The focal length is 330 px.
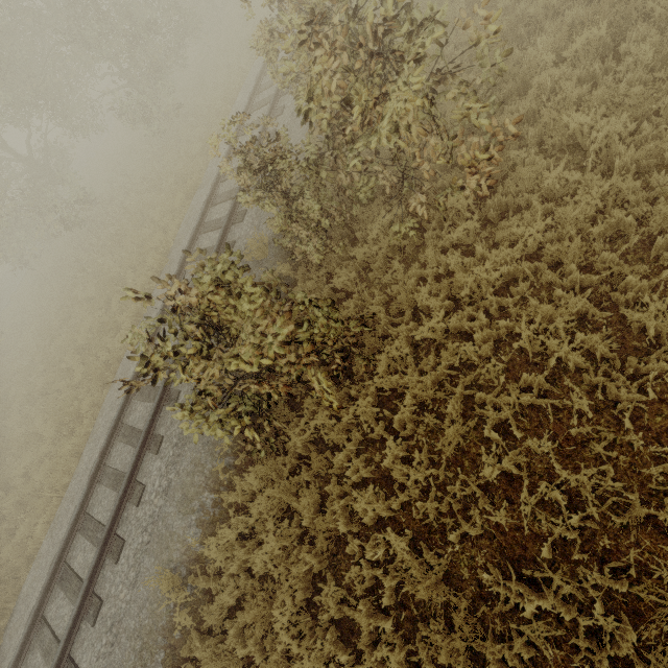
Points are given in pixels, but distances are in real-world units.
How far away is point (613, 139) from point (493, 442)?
4.86 m

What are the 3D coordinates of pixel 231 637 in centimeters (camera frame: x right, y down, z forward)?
(-162, 479, 527)

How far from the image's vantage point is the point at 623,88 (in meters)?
5.09

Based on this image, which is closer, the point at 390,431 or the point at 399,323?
the point at 390,431

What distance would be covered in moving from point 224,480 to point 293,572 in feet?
7.81

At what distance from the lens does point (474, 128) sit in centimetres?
695

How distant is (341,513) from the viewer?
17.0ft

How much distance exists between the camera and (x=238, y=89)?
14.3m

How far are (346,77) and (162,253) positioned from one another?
9.93 meters

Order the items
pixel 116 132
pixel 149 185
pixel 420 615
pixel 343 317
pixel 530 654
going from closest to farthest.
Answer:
1. pixel 530 654
2. pixel 420 615
3. pixel 343 317
4. pixel 149 185
5. pixel 116 132

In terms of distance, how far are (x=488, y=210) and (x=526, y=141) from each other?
5.36ft

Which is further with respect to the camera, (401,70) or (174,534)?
(174,534)

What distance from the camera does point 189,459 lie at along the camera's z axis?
22.8 feet

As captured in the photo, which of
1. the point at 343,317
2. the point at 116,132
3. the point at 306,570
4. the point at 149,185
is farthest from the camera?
the point at 116,132

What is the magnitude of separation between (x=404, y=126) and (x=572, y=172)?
2.74m

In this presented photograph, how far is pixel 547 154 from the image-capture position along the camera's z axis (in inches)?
230

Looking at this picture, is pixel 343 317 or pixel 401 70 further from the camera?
pixel 343 317

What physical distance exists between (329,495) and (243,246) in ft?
21.0

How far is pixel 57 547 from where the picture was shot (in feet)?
26.2

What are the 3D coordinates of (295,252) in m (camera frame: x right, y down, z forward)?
(-0.80, -1.73, 7.04)

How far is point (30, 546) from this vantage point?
9000 mm

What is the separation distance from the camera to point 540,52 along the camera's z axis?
640 centimetres

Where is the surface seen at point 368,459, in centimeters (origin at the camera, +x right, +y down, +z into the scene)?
(57, 206, 547)
